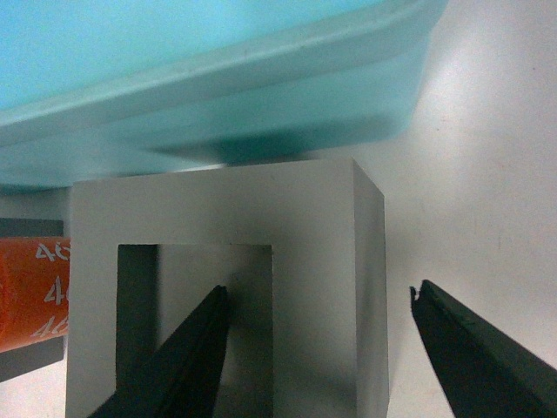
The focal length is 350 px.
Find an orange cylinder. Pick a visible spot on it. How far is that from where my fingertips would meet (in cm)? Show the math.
Where the fingertips would meet: pixel (306, 291), depth ≈ 10.0 cm
Orange cylinder: pixel (33, 263), depth ≈ 14.0 cm
Forward = object depth − fingertip depth = 14.0 − 10.0 = 4.0 cm
Right of the fingertips ≈ -10.8 cm
Down from the fingertips ≈ -0.2 cm
Total distance = √(forward² + right² + down²) = √(4.0² + (-10.8)² + (-0.2)²) = 11.5 cm
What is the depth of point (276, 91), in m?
0.09
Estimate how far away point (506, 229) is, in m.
0.14
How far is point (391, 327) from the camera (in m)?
0.15
